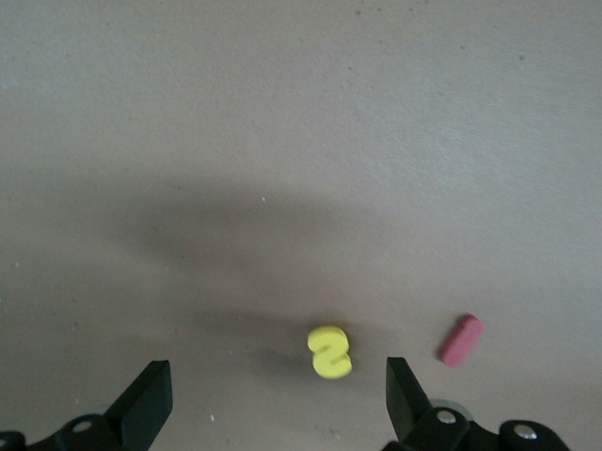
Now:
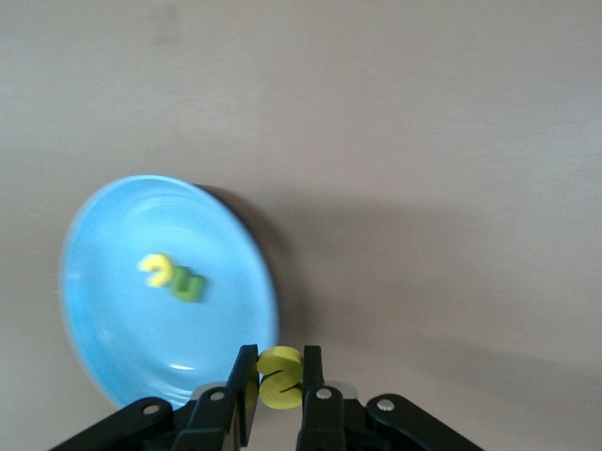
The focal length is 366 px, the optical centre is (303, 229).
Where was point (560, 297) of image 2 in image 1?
[198, 111]
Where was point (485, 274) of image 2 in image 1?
[123, 83]
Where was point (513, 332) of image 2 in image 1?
[153, 155]
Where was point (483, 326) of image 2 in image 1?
[122, 149]
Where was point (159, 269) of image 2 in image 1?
out of view
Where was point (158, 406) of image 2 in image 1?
on the gripper
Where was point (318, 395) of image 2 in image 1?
on the gripper
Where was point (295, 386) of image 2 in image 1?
moved
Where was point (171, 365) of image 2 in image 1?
out of view
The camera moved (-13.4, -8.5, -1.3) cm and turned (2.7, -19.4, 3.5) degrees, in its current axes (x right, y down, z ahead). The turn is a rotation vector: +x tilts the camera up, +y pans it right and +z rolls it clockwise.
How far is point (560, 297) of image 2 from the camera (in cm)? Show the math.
Match in image 1: (198, 111)
Lens distortion: small
With the camera's turn undone = (198, 111) rotated by (-2.7, 19.4, -3.5) degrees = (319, 137)
Shift in x = 319 - 560 = -241 px
Pixels from centre = 319 - 303 = 16 px
Depth = (focal length * move right - pixels from centre * move ahead) / shift = (366 * (-13.4) - 16 * (-1.3)) / (-241) = (-4904.4 - (-20.8)) / (-241) = -4883.6 / (-241) = 20.3 cm
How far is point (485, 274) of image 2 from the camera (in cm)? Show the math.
Match in image 1: (123, 83)
Lens distortion: small
With the camera's turn undone = (123, 83) rotated by (-2.7, 19.4, -3.5) degrees = (254, 122)
Shift in x = 254 - 485 = -231 px
Pixels from centre = 254 - 303 = -49 px
Depth = (focal length * move right - pixels from centre * move ahead) / shift = (366 * (-13.4) - (-49) * (-1.3)) / (-231) = (-4904.4 - 63.7) / (-231) = -4968.1 / (-231) = 21.5 cm
